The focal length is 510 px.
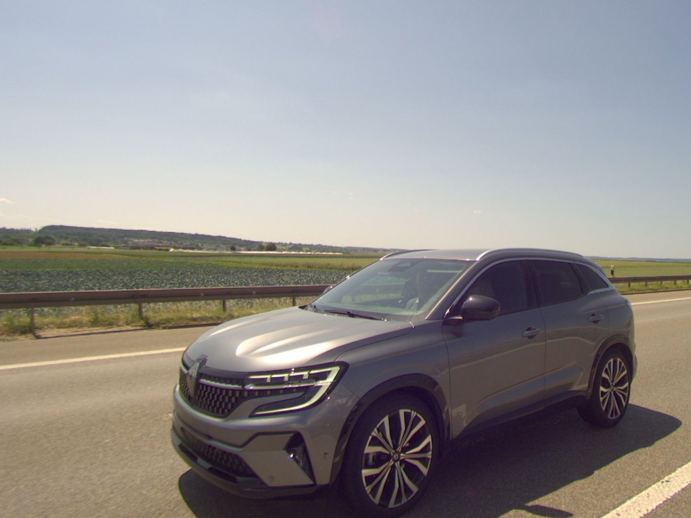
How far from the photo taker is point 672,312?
14523 mm

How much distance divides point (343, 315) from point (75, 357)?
5982mm

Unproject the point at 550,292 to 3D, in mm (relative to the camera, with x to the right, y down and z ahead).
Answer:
(1774, 284, 4269)

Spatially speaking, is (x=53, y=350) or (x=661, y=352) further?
(x=53, y=350)

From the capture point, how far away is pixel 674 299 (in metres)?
19.7

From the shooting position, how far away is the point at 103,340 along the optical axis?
10.1 metres

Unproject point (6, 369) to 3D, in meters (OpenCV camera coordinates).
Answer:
(-4.59, 1.46, 7.55)

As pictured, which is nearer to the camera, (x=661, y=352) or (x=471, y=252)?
(x=471, y=252)

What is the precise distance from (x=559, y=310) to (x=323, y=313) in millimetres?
1973

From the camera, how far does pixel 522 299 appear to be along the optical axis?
14.6 feet

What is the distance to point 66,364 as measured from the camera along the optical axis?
311 inches

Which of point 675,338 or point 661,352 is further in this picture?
point 675,338

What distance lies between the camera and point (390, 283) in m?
4.95

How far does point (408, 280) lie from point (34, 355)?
22.3 feet

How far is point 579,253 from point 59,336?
10112 mm

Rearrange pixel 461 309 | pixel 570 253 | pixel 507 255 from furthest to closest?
pixel 570 253
pixel 507 255
pixel 461 309

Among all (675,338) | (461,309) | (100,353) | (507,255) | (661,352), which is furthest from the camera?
(675,338)

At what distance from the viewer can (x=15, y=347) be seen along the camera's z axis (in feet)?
31.3

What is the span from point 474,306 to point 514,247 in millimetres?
1578

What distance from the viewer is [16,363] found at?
8.06 m

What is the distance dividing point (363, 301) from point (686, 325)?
10194mm

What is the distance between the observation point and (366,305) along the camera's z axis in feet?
15.9

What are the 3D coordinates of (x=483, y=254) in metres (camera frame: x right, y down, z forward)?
(1.24, -0.04, 4.47)
